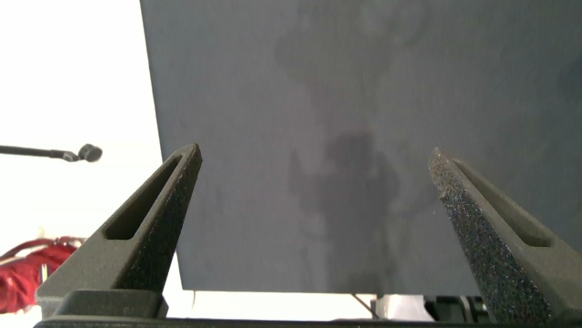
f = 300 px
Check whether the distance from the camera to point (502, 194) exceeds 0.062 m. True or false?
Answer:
true
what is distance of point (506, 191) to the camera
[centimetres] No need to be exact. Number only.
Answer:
34
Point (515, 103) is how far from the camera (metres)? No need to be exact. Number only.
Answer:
0.33
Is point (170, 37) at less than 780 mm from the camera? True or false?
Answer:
true
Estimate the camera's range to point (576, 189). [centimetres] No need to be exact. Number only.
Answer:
33
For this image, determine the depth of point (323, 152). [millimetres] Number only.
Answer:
378
